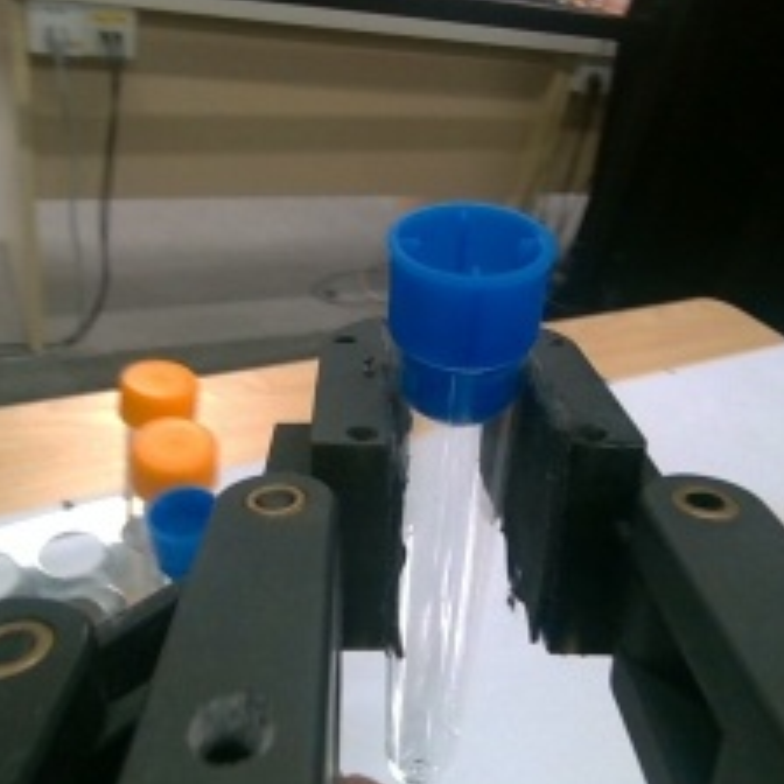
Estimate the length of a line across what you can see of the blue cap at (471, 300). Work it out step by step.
Physical span: about 2.7 cm
Opposite edges: (466, 422), (475, 205)
Apparent span = sqrt((475 - 466)^2 + (422 - 205)^2) = 217 px
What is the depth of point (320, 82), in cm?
151.7
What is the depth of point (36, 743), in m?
0.05
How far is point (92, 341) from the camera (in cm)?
164.5
